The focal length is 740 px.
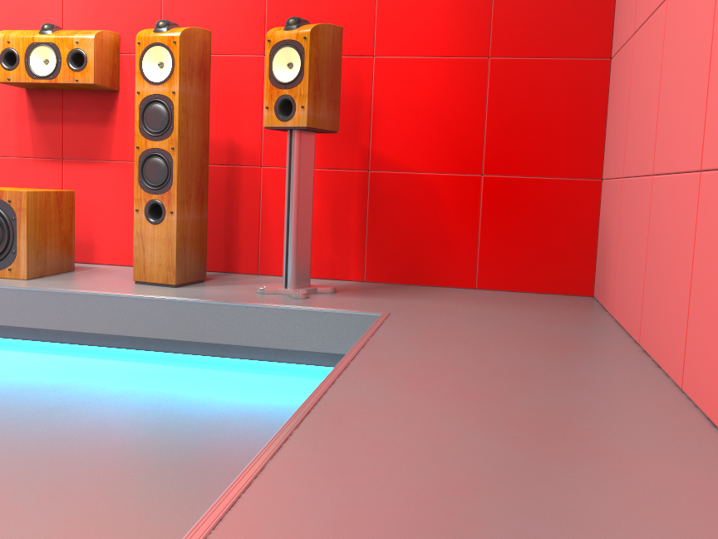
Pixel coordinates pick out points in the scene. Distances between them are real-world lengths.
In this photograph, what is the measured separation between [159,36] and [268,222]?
952 mm

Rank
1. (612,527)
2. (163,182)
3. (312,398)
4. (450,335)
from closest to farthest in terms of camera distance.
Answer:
1. (612,527)
2. (312,398)
3. (450,335)
4. (163,182)

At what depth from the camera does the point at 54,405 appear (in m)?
2.19

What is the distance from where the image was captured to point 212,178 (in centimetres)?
341

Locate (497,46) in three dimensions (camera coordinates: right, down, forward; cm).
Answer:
(59, -95, 313)

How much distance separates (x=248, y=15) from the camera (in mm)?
3304

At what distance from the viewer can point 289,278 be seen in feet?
9.40

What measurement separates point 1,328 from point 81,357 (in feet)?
1.66

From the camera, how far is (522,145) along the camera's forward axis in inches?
124

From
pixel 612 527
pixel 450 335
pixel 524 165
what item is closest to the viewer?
pixel 612 527

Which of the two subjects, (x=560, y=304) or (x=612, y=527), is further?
(x=560, y=304)

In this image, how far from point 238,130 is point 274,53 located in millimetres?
674

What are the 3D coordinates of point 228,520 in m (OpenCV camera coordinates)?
(-0.17, 0.33, 0.96)

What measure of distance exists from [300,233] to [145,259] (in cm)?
64

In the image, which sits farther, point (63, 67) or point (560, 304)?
point (63, 67)

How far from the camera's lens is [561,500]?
1072 mm

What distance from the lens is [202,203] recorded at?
306cm

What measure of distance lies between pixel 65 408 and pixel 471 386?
1.23 metres

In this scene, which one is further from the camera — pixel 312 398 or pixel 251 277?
pixel 251 277

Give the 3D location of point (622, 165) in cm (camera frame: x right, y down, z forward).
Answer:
(95, -37, 266)

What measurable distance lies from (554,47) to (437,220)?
2.87 feet

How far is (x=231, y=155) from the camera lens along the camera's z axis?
3388 millimetres

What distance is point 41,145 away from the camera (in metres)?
3.55
